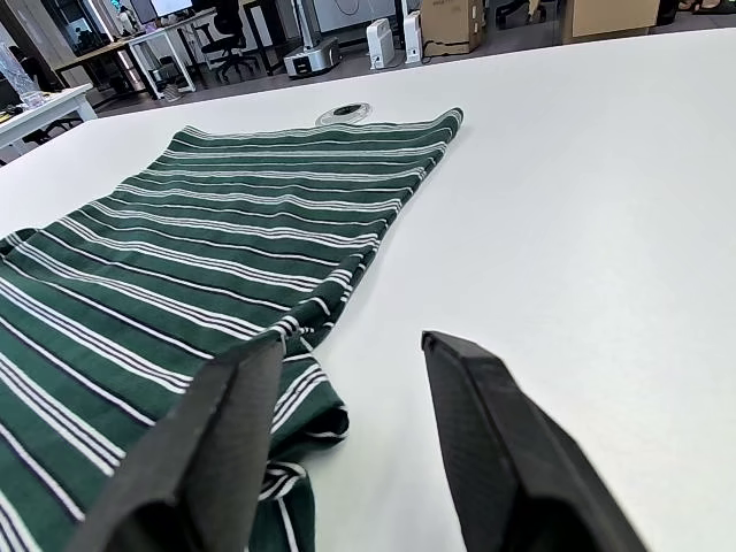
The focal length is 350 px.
Q: What's the depth of the spot at pixel (368, 361) in this frame? Roughly is fine. Answer in a sentence.
A: From the viewpoint of this photo, the spot at pixel (368, 361) is 17 cm away.
Q: i need the depth for the spot at pixel (97, 389)
Roughly is fine. Answer in a sentence.
A: The photo places the spot at pixel (97, 389) at a depth of 19 cm.
Q: What is the depth value of the spot at pixel (303, 370)? Roughly is fine. Answer in a sentence.
A: The scene depth at the spot at pixel (303, 370) is 15 cm.
Q: Camera distance of the spot at pixel (154, 363)? Roughly is fine. Answer in a sentence.
A: The z-distance from the camera to the spot at pixel (154, 363) is 19 cm.
Q: From the camera, how far is the spot at pixel (499, 260)? Roughly is fine. Answer in a sentence.
A: The distance between the camera and the spot at pixel (499, 260) comes out to 20 cm.
Q: Estimate how far from the lens the spot at pixel (139, 375) is. Roughly is fine. Answer in a sentence.
A: Looking through the camera, the spot at pixel (139, 375) is about 19 cm away.
Q: Report the depth value at the spot at pixel (43, 384). Roughly is fine. Answer in a sentence.
A: From the lens, the spot at pixel (43, 384) is about 20 cm away.
